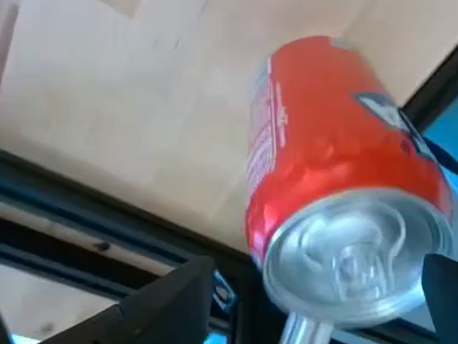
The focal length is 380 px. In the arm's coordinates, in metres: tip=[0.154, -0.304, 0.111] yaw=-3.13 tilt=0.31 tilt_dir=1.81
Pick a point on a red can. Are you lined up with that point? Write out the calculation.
Red can: at (343, 169)
Where the gripper would land: (318, 254)
Gap right in the picture ≈ 0.005 m
Gap up in the picture ≈ 0.027 m
Picture right, in the arm's axes = (cos(yaw), sin(yaw)) = (cos(-3.13), sin(-3.13)) = (-1.000, -0.012)
Picture up, in the arm's axes = (-sin(yaw), cos(yaw)) = (0.012, -1.000)
Move = gap right * picture right + gap up * picture up = 0.005 * (-1.000, -0.012) + 0.027 * (0.012, -1.000) = (-0.005, -0.027) m
New position = tip + move = (0.154, -0.304) + (-0.005, -0.027) = (0.149, -0.331) m
Length of the move = sqrt((-0.005)^2 + (-0.027)^2) = 0.027 m
Lined up (within 0.02 m)? 0.027 >= 0.02, so no
